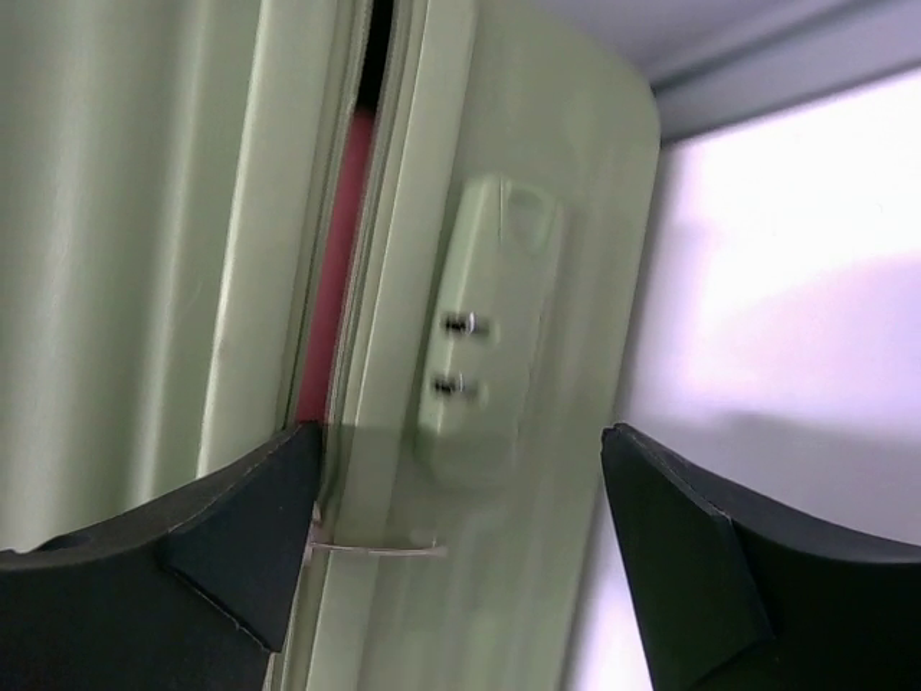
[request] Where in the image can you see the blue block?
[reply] Blue block not found.
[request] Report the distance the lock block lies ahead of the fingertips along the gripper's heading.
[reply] Roughly 2.3cm.
